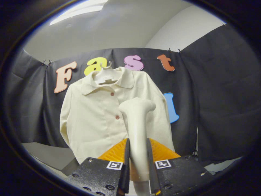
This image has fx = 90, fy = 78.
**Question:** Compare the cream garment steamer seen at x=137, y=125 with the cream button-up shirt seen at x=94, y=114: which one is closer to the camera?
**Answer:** That's the cream garment steamer.

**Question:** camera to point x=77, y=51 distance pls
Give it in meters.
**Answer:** I'd say 1.727 meters.

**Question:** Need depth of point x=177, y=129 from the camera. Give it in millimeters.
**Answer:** Around 652 millimeters.

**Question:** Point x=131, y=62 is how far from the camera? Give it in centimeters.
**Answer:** It's roughly 83.4 centimeters from the lens.

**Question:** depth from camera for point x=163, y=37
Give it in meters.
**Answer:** About 1.444 meters from the camera.

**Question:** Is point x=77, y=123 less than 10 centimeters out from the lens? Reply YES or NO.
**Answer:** NO

